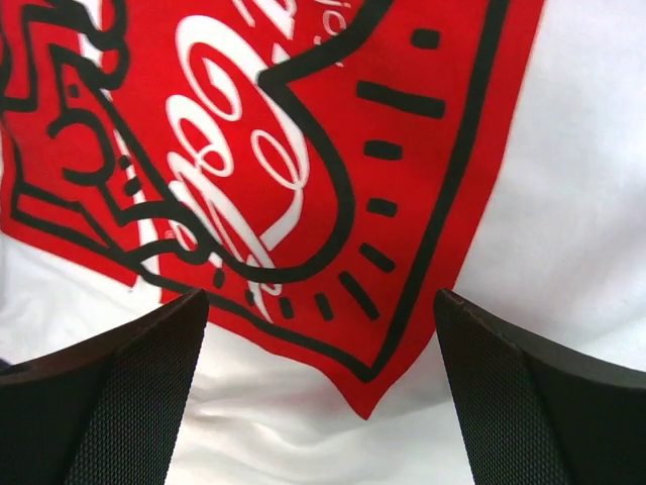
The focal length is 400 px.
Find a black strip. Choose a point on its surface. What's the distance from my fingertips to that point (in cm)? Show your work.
Where the fingertips would meet: at (319, 298), depth ≈ 14.9 cm
Black strip: at (420, 105), depth ≈ 13.9 cm
Forward = object depth - fingertip depth = 13.9 - 14.9 = -1.0 cm
Right of the fingertips ≈ 3.5 cm
Down from the fingertips ≈ -6.9 cm
Total distance = √(forward² + right² + down²) = √((-1.0)² + 3.5² + (-6.9)²) = 7.8 cm
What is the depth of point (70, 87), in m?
0.194
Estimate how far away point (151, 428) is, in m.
0.101
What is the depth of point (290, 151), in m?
0.162
